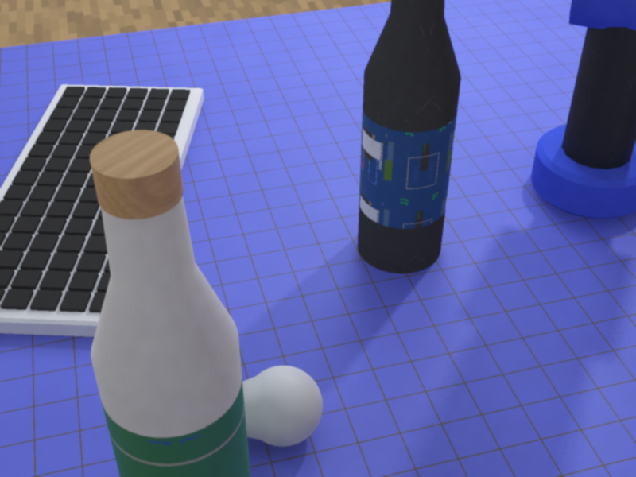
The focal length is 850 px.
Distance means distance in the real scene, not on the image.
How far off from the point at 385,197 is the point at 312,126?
0.674 feet

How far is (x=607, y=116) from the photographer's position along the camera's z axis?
0.600 m

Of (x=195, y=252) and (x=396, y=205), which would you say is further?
(x=195, y=252)

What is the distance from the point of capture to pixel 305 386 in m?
0.459

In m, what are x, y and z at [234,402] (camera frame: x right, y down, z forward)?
(-0.035, 0.069, 0.356)

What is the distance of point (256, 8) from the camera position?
2.772m

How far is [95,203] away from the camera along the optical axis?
0.625m

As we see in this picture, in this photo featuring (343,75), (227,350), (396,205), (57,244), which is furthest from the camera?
(343,75)

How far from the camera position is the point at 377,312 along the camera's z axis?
0.561m

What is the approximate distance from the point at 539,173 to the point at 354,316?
19.9 cm

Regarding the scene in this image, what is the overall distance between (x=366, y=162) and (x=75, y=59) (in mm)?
414

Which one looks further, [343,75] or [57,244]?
[343,75]

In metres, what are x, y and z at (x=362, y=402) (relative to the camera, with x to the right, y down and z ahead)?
(0.026, 0.097, 0.502)

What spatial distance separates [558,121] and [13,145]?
18.45 inches

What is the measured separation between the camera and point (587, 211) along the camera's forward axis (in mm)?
631

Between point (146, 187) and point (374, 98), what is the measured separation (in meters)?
0.260

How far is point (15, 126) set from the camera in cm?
74.0

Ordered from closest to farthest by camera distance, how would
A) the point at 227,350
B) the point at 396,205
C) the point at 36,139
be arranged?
the point at 227,350
the point at 396,205
the point at 36,139

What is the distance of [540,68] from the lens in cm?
82.1

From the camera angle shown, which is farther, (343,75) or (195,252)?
(343,75)

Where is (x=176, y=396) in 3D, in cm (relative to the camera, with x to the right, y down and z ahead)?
(-5.5, 6.1, 32.7)

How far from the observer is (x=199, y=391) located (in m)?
0.330

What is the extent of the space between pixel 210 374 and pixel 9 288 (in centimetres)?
27.9
